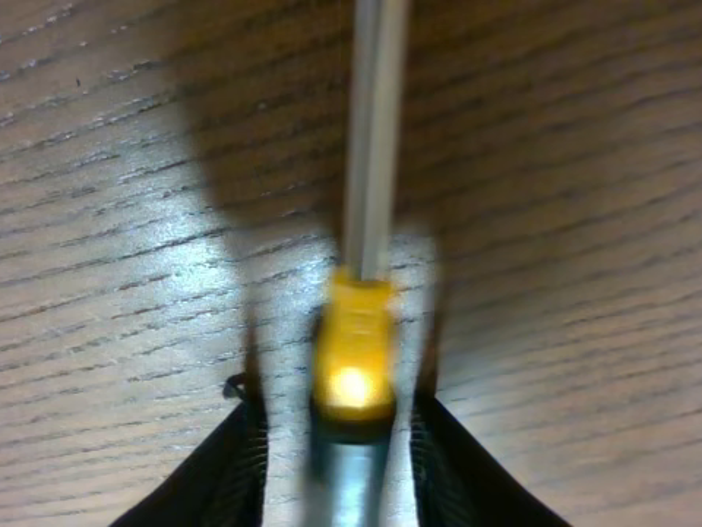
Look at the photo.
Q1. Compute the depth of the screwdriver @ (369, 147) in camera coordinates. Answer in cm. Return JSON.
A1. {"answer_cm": 6.4}

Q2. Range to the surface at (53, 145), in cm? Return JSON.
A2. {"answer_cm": 6.4}

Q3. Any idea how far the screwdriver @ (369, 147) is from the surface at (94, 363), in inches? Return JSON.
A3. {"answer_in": 2.6}

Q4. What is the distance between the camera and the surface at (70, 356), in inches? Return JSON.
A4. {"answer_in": 3.4}

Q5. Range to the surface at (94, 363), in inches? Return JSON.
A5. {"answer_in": 3.4}

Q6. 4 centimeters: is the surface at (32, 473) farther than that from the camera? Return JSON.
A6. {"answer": true}

